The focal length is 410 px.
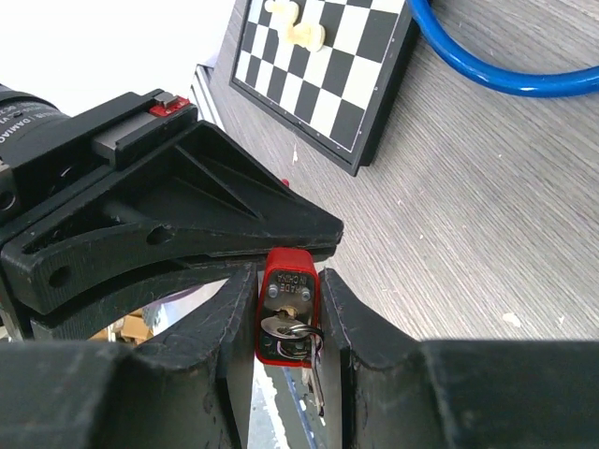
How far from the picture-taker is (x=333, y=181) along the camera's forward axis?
0.387 metres

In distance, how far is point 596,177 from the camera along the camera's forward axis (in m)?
0.201

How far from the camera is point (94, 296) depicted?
0.140m

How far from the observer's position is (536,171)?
22.6 cm

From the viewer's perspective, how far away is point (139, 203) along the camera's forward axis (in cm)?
14.8

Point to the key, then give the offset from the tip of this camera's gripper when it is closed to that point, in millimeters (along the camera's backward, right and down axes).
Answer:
(283, 329), offset (28, -1, 14)

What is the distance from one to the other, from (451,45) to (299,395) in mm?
352

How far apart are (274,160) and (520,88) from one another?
309 mm

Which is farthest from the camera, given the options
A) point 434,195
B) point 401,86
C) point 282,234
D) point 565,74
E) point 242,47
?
point 242,47

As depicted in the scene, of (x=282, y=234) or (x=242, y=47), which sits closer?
(x=282, y=234)

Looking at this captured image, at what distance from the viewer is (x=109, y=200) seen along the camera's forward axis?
5.40 inches

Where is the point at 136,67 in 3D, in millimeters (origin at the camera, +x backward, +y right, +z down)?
(-707, -287, -276)

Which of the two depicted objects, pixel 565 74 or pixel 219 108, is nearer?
pixel 565 74

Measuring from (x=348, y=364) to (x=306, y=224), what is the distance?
0.105 meters

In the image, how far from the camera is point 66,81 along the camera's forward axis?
684 mm

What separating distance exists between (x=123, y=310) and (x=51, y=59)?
2.200ft

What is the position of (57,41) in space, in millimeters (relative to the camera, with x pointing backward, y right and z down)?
(-633, -382, -289)

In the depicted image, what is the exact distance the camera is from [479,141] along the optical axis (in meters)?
0.257
